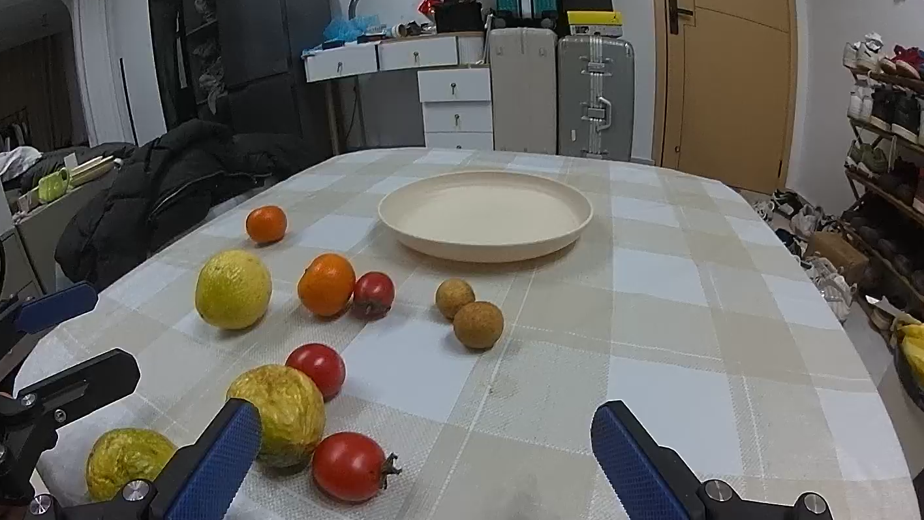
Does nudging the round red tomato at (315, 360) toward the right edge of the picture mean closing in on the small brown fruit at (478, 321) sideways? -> Yes.
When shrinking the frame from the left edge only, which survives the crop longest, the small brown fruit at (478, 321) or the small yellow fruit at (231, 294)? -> The small brown fruit.
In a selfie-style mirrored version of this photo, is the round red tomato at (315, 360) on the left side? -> No.
